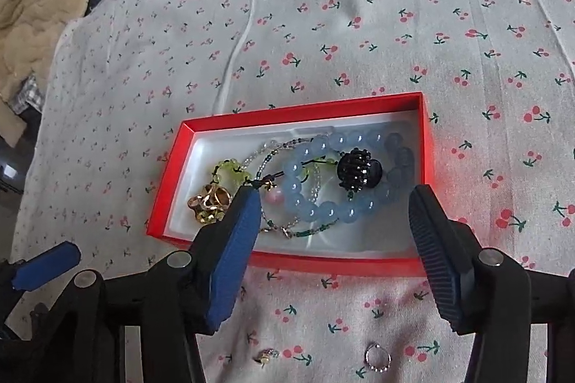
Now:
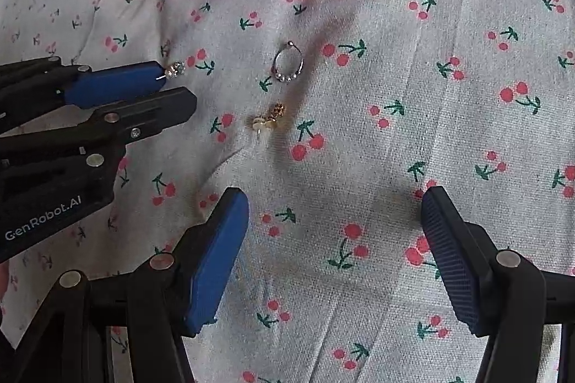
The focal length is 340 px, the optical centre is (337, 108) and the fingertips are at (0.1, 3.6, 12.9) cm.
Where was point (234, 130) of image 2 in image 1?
out of view
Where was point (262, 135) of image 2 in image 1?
out of view
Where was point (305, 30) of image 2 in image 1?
[386, 332]
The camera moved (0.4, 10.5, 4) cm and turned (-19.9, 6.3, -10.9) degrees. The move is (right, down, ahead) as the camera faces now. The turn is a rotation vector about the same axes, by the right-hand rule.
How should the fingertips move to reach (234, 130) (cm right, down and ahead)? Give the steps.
Match in image 1: out of view, so can't triangulate
Estimated depth: about 14.9 cm
Right of the camera: about -4.7 cm
Down from the camera: about 1.0 cm
Offset = (right, down, depth) - fingertips = (-4.7, 1.0, 14.9) - (0.1, 3.6, 12.9) = (-4.8, -2.6, 2.0) cm
Is that point where the fingertips would close? no
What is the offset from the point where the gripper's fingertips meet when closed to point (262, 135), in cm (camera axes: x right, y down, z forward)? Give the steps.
Match in image 1: out of view, so can't triangulate
Estimated depth: about 14.6 cm
Right of the camera = (x - centre x) * depth / focal length = (262 - 337) * 14.6 / 340 = -3.2 cm
Down from the camera = (y - centre y) * depth / focal length = (135 - 108) * 14.6 / 340 = 1.2 cm
Offset = (right, down, depth) - fingertips = (-3.2, 1.2, 14.6) - (0.1, 3.6, 12.9) = (-3.3, -2.4, 1.7) cm
Is that point where the fingertips would close? no
